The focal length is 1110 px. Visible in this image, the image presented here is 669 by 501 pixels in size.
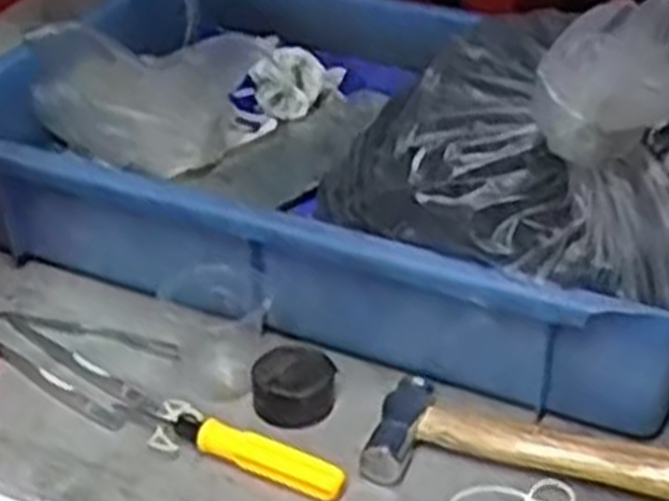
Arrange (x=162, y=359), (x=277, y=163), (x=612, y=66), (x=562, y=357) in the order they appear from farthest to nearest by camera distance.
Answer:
(x=277, y=163) → (x=162, y=359) → (x=562, y=357) → (x=612, y=66)

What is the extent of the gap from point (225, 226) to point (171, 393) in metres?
0.085

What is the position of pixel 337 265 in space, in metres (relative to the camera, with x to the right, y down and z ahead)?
(0.001, 0.007, 0.514)

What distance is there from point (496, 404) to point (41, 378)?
221mm

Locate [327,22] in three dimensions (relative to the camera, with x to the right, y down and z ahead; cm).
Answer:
(-0.5, -16.1, 79.2)

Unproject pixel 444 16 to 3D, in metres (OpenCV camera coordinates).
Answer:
(0.075, -0.157, 0.753)

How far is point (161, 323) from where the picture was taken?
0.568 metres

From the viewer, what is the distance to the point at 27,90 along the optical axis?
0.657m

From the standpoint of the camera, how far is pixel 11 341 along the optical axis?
563 mm

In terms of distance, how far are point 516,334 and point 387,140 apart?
0.113 metres

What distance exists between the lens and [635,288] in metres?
0.470

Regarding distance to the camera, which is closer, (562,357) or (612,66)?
(612,66)

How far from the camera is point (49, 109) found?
659 mm

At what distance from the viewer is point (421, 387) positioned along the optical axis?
51.2 centimetres

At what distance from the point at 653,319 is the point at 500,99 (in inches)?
4.76

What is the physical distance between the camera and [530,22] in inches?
22.82

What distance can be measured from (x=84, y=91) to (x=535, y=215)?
30.0 cm

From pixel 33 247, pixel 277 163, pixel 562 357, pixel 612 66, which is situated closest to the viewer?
pixel 612 66

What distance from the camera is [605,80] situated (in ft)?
1.458

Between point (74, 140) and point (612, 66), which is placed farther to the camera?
point (74, 140)

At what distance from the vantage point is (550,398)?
509mm

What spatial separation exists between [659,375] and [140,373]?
0.815 ft

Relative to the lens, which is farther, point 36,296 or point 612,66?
point 36,296
